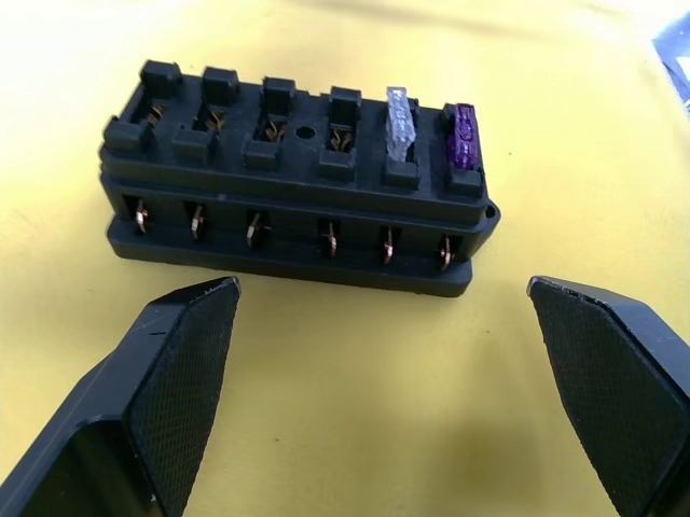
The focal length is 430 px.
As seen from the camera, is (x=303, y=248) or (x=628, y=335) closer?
(x=628, y=335)

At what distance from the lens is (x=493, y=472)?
0.289 ft

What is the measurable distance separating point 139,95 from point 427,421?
0.104 metres

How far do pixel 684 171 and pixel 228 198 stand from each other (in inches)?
6.36

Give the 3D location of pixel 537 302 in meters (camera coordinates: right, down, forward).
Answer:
(0.043, 0.010, 0.094)

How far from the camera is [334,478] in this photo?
8.6 centimetres

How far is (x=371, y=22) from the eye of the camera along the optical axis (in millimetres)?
187

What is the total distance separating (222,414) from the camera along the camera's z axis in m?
0.091

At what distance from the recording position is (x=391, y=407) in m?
0.095

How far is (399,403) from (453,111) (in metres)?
0.072

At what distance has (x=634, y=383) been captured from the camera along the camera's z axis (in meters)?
0.064

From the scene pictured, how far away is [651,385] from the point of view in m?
0.061

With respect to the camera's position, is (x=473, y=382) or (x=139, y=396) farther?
(x=473, y=382)

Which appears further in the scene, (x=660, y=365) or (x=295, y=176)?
(x=295, y=176)

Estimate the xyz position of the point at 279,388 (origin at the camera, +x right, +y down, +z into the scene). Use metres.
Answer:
(-0.014, 0.030, 0.095)

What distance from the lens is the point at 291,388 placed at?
9.5 cm

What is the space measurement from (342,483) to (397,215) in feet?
0.193

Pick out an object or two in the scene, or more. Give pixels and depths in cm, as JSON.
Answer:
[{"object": "fuse box", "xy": [297, 183], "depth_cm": 9.4}]
